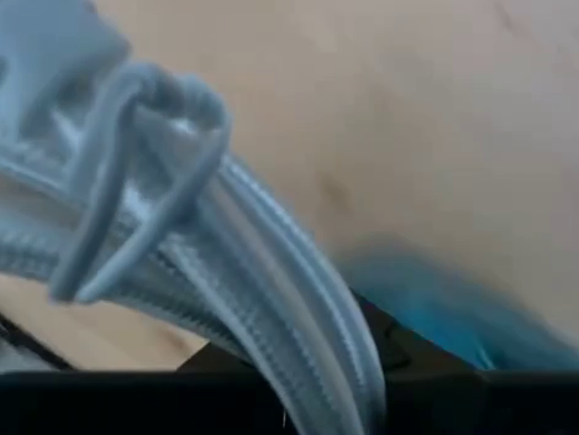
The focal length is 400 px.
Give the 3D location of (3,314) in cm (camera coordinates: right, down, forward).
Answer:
(-27.1, 9.2, 35.4)

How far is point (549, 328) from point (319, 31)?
228 mm

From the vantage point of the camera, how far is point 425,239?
0.843 ft

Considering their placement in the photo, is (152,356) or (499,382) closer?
(499,382)

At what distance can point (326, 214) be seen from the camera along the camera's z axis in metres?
0.266

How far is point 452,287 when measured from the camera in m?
0.261

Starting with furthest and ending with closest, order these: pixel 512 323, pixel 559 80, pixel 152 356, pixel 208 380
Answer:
pixel 152 356 → pixel 512 323 → pixel 559 80 → pixel 208 380

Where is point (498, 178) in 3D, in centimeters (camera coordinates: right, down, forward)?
(12.0, -2.3, 24.0)

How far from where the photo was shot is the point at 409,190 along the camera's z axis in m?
0.252

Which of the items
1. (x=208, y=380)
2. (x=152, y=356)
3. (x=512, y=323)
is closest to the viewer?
(x=208, y=380)

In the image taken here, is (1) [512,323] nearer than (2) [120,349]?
Yes

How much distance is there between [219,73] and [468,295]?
0.214 m

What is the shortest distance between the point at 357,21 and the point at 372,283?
162mm

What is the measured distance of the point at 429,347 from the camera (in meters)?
0.065

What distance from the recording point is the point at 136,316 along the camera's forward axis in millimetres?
321

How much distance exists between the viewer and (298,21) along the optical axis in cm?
24.1

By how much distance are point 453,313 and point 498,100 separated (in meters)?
0.131

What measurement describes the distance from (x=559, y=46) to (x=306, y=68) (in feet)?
0.438

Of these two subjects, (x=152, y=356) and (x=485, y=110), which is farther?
(x=152, y=356)

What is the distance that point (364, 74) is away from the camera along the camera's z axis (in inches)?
9.48

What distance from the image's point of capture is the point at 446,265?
0.258m

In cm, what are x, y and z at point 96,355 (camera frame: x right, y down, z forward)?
(-17.2, 12.3, 34.1)

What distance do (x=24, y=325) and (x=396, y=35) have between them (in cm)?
39.1
